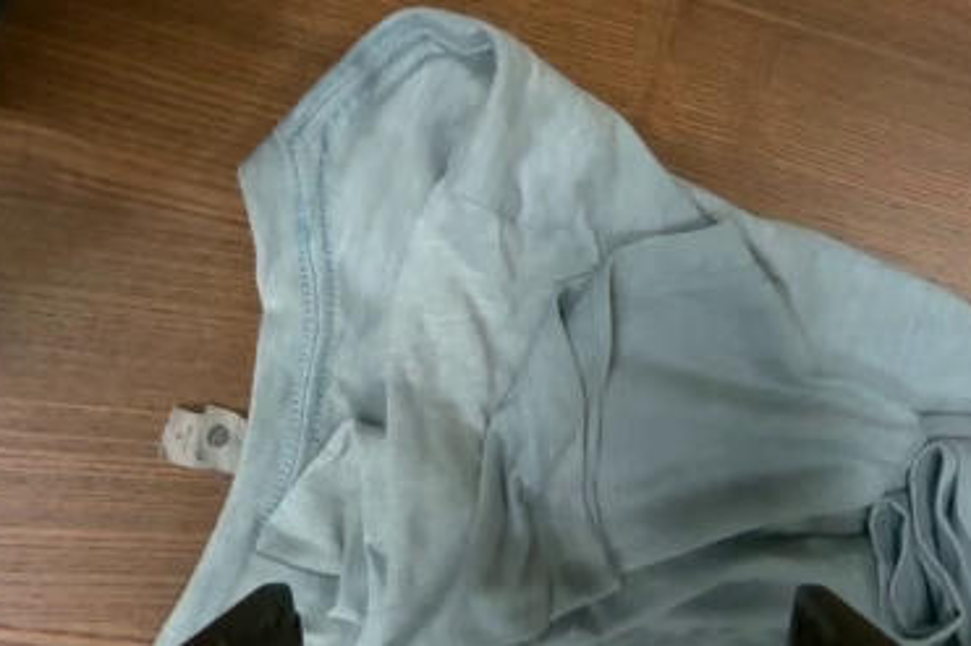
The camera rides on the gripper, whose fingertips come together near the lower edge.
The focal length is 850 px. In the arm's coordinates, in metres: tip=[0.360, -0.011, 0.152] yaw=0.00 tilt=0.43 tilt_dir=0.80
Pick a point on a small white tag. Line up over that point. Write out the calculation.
Small white tag: pixel (202, 432)
Where the gripper would land: (378, 358)
Gap right in the image ~ -0.050 m
Gap up in the image ~ -0.019 m
Image right, in the arm's axes = (cos(yaw), sin(yaw)) = (cos(0.00), sin(0.00)) = (1.000, 0.000)
Image up, in the arm's axes = (-sin(yaw), cos(yaw)) = (0.000, 1.000)
Move = gap right * image right + gap up * image up = -0.050 * (1.000, 0.000) + (-0.019) * (0.000, 1.000) = (-0.050, -0.019) m
Goal = tip + move = (0.360, -0.011) + (-0.050, -0.019) = (0.310, -0.030) m
Distance to move = sqrt((-0.050)**2 + (-0.019)**2) = 0.053 m
Lined up before moving (within 0.02 m)? 0.053 >= 0.02, so no
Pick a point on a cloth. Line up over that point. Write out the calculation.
Cloth: pixel (629, 414)
Where the gripper would land: (378, 358)
Gap right in the image ~ 0.081 m
Gap up in the image ~ -0.023 m
Image right, in the arm's axes = (cos(yaw), sin(yaw)) = (cos(0.00), sin(0.00)) = (1.000, 0.000)
Image up, in the arm's axes = (-sin(yaw), cos(yaw)) = (0.000, 1.000)
Move = gap right * image right + gap up * image up = 0.081 * (1.000, 0.000) + (-0.023) * (0.000, 1.000) = (0.081, -0.023) m
Goal = tip + move = (0.360, -0.011) + (0.081, -0.023) = (0.441, -0.034) m
Distance to move = sqrt(0.081**2 + (-0.023)**2) = 0.084 m
Lined up before moving (within 0.02 m)? 0.084 >= 0.02, so no
